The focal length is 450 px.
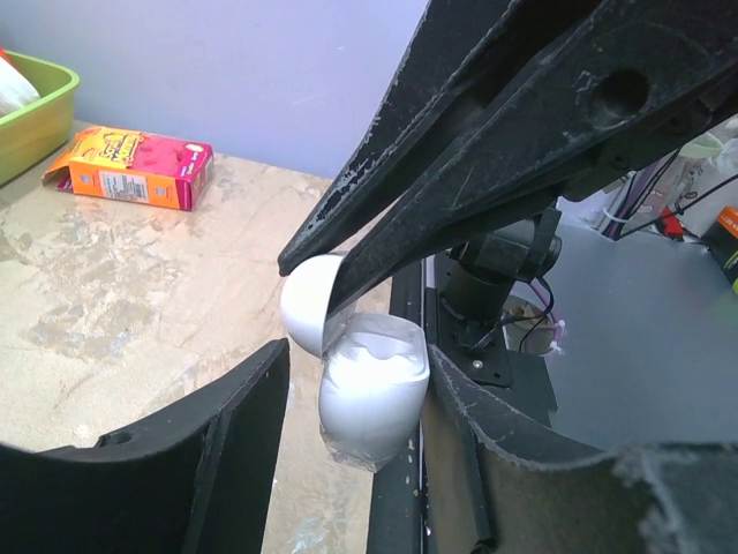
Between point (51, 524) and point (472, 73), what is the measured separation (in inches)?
3.57

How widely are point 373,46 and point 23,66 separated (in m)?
0.453

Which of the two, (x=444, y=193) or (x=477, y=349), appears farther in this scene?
(x=477, y=349)

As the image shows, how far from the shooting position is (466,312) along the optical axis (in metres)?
0.459

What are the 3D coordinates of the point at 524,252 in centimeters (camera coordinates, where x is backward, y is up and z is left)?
(-38.1, 2.4, -12.5)

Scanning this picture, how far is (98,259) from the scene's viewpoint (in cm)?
44.0

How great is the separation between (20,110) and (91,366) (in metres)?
0.315

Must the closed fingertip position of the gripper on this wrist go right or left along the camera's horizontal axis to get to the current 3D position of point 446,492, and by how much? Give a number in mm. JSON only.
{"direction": "right", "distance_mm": 22}

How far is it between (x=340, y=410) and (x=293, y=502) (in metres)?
0.246

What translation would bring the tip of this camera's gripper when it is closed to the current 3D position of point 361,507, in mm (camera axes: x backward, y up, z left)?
(-165, -134, 2)

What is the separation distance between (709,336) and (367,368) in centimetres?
61.1

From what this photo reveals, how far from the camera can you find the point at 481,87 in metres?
0.089

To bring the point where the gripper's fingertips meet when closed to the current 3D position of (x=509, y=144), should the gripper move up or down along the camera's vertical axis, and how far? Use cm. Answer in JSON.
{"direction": "up", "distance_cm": 4.9}

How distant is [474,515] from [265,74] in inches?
26.14

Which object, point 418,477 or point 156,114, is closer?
point 418,477

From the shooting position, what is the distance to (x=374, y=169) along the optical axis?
97mm

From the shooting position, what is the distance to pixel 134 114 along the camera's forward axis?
671 mm

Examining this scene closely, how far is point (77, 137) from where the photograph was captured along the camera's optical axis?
1.783ft

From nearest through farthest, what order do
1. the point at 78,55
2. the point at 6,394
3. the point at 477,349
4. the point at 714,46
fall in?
the point at 714,46
the point at 6,394
the point at 477,349
the point at 78,55

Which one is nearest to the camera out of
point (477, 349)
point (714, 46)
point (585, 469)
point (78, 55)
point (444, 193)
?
point (585, 469)

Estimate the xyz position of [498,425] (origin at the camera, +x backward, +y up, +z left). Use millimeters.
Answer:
(-81, -26, -22)

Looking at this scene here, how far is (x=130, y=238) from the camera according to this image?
18.70 inches

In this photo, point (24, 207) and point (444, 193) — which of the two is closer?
point (444, 193)

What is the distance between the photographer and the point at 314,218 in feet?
0.344

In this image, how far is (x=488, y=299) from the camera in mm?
441

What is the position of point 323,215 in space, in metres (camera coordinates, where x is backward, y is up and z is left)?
(-0.104, 0.015, 0.012)

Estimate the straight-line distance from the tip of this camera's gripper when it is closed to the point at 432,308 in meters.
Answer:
0.344
